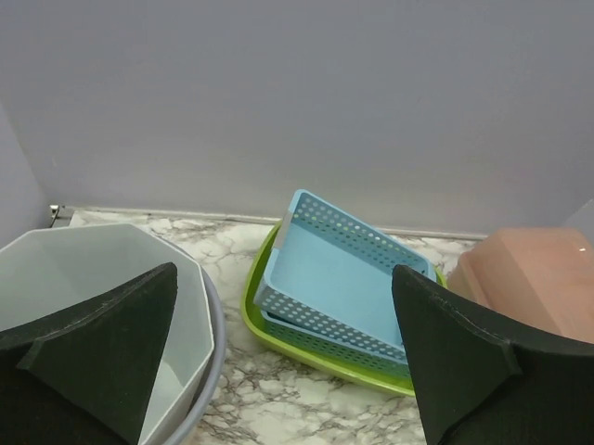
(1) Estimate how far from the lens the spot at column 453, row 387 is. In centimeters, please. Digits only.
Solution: 9.1
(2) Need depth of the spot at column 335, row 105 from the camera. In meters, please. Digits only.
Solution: 0.594
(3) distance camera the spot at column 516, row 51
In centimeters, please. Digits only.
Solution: 54.6
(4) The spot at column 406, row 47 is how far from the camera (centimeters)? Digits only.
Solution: 52.8
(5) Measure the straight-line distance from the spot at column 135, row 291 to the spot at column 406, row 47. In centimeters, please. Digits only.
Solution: 54.4
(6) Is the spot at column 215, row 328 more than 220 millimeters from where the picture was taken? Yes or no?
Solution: Yes.
